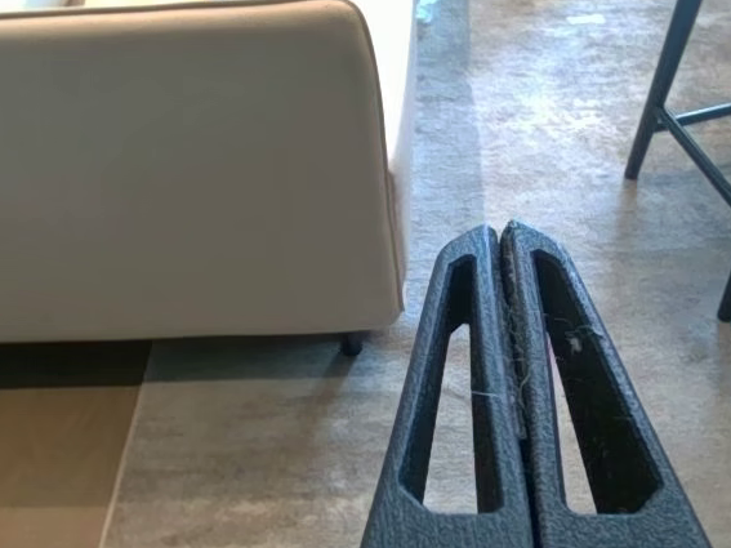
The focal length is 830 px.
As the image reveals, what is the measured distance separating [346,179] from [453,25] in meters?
1.076

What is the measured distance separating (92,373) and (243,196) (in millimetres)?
550

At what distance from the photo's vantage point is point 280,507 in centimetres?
120.3

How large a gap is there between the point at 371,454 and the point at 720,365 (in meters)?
0.566

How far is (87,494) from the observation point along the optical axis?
126.6 cm

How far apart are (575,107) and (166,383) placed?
984mm

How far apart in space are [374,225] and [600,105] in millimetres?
858

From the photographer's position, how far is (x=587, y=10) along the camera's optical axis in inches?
76.16

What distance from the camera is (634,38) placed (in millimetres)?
1849

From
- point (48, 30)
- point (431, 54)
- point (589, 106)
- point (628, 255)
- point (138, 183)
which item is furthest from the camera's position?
point (431, 54)

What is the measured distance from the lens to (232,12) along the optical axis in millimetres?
854

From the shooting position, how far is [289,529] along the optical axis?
118.1 centimetres

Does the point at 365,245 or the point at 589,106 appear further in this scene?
the point at 589,106

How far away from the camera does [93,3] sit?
1.357m

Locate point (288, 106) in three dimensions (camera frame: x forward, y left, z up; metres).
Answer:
(0.922, 0.083, 0.182)

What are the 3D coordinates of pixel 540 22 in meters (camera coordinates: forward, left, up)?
(1.920, -0.410, 0.584)

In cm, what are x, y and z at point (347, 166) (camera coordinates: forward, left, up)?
(98.2, 2.0, 12.4)

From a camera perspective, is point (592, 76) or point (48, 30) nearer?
point (48, 30)

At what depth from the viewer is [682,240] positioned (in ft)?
4.747

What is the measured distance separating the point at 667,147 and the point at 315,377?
2.738 ft

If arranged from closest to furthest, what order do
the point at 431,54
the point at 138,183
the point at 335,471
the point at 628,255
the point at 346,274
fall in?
the point at 138,183 → the point at 346,274 → the point at 335,471 → the point at 628,255 → the point at 431,54

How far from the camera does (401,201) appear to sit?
111.6 cm
